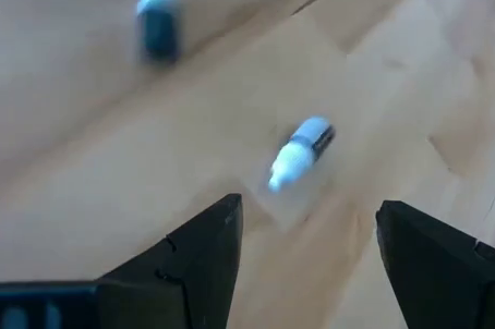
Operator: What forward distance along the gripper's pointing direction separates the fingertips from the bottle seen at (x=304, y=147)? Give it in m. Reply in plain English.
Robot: Along the gripper's pointing direction, the bottle seen at (x=304, y=147) lies ahead of the fingertips by 0.082 m.
